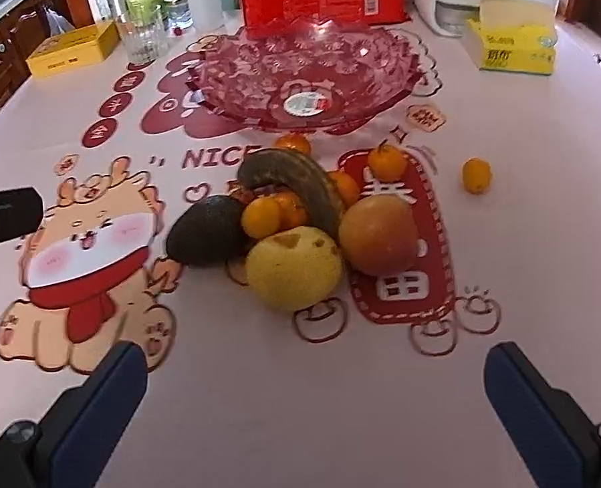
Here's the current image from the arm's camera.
Prompt: Tell which is farther away: the surface at (587,222) or the surface at (483,122).
Response: the surface at (483,122)

Prompt: How far into the scene is the surface at (330,140), counting from the camera? Give it in m. No need to be exact.
Response: 0.46 meters

Prompt: Can you see whether the surface at (297,470) or the surface at (383,164) is farther from the camera?
Response: the surface at (383,164)

Prompt: Please tell me the depth of the surface at (259,277) as seen from the camera. Give it in m. No need to be exact.
Response: 0.30 meters

Prompt: distance camera the surface at (18,111)
Give it in m. No need to be exact.
Response: 0.59 meters

Prompt: what's the real distance the surface at (383,164) to the surface at (587,222)
Give it in m. No need to be exact.
Response: 0.23 meters

Prompt: Tell me the distance between the surface at (483,122) and the surface at (330,140). Give it in m. No need to be exact.
Response: 0.20 meters

